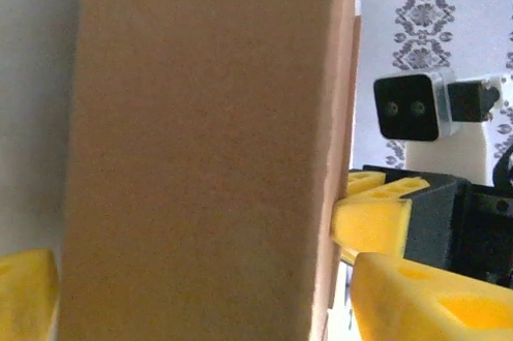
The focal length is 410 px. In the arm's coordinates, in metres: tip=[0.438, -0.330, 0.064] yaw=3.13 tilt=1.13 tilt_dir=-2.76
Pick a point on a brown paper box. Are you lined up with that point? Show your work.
Brown paper box: pixel (211, 129)
Going straight down, the gripper lands at: (66, 237)
Offset right in the picture ≈ -0.017 m, ignoring height (the point only appears right of the landing spot because of the viewpoint)
Offset up in the picture ≈ 0.036 m
Picture right, in the arm's axes = (cos(yaw), sin(yaw)) = (cos(3.13), sin(3.13)) = (-1.000, 0.012)
Picture up, in the arm's axes = (-sin(yaw), cos(yaw)) = (-0.012, -1.000)
Move = offset right × picture right + offset up × picture up = -0.017 × (-1.000, 0.012) + 0.036 × (-0.012, -1.000) = (0.017, -0.036) m
Target = tip + move = (0.438, -0.330) + (0.017, -0.036) = (0.455, -0.366) m
Distance to move = √(0.017² + (-0.036)²) = 0.040 m
Lined up (within 0.02 m)? 0.040 ≥ 0.02, so no
